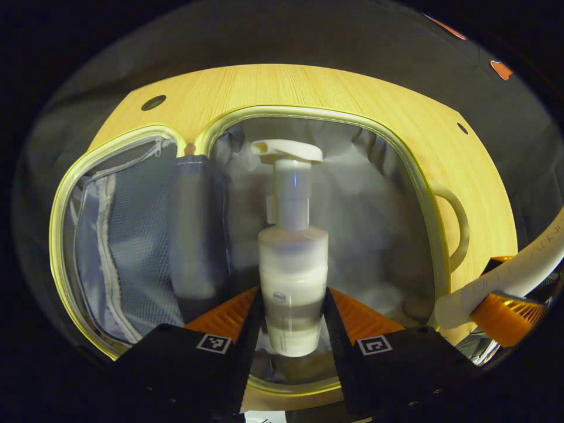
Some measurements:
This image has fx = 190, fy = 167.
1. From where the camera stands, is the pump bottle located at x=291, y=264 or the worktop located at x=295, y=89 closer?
the pump bottle
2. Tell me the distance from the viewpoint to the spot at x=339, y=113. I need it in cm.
17.4 cm
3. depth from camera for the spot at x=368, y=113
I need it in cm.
30.7 cm
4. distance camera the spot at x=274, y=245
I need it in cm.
10.3 cm
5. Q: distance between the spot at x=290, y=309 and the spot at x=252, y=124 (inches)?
8.1 in
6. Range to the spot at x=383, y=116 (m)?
0.310 m
